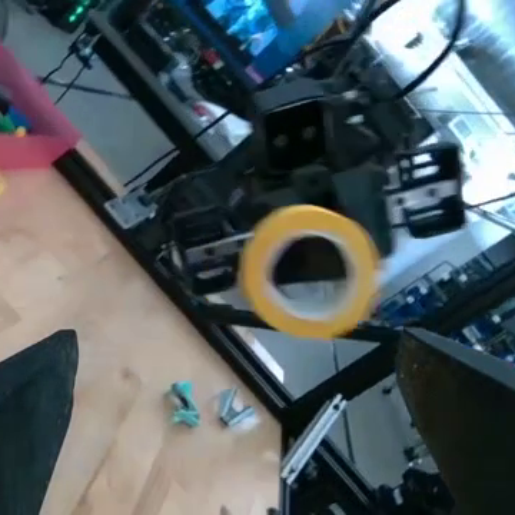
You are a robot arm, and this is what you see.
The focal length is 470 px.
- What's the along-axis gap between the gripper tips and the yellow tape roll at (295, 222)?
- 10.3 cm ahead.
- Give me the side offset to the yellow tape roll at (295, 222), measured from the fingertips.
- About 3.6 cm right.
